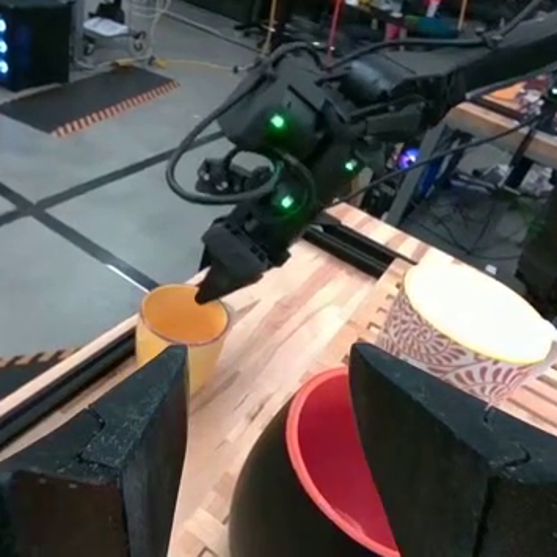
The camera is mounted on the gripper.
What's the distance from the claw tips to the red mug at (322, 462)?
0.16m away.
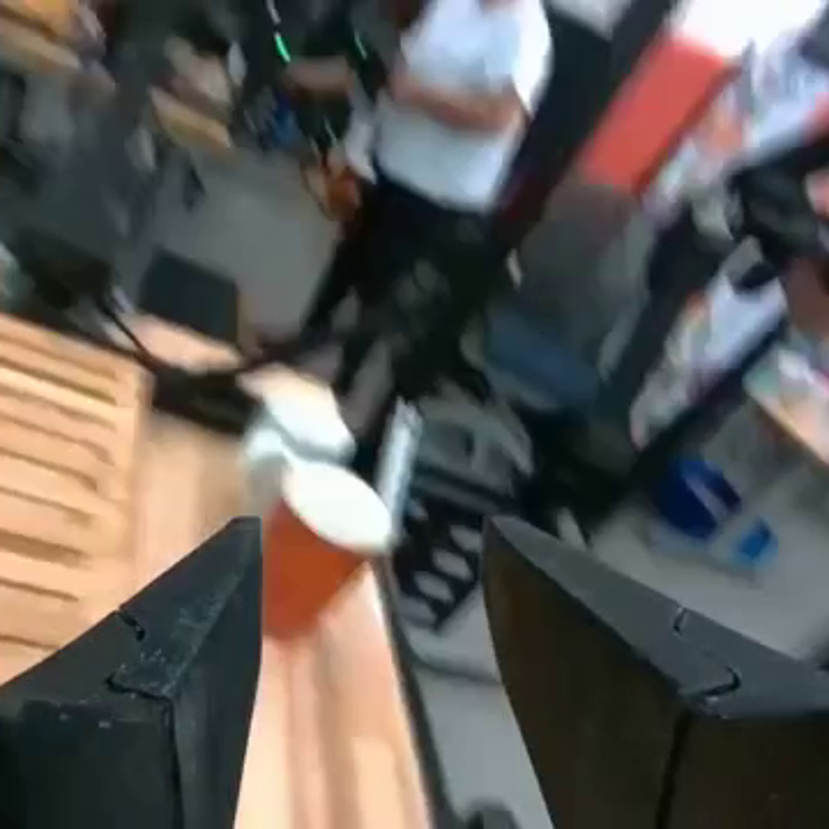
What's the distance from the claw tips to the orange mug at (300, 549)?
0.45m away.
